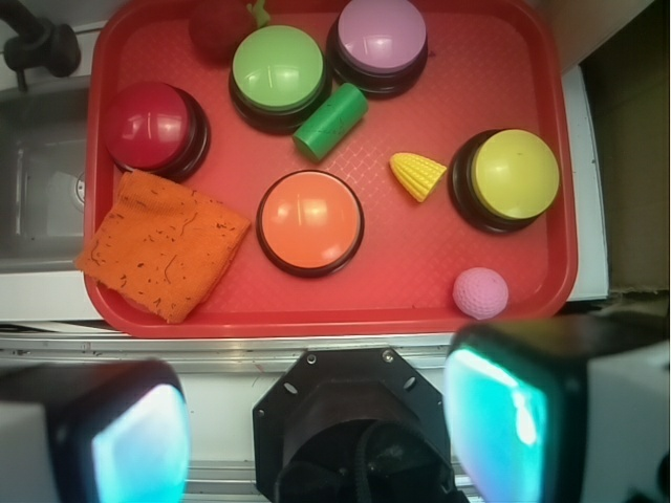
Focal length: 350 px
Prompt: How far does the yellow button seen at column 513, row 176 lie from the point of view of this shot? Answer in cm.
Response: Estimated at 25.4cm.

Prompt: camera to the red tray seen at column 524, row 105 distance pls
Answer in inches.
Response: 11.6in, roughly.

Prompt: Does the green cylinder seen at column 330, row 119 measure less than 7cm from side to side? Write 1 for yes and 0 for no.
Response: 1

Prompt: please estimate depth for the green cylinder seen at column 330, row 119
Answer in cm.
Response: Maybe 26.1cm.

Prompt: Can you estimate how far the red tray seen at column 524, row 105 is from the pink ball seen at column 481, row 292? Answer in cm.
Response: That's roughly 17.6cm.

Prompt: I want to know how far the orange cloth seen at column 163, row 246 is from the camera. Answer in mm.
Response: Approximately 268mm.

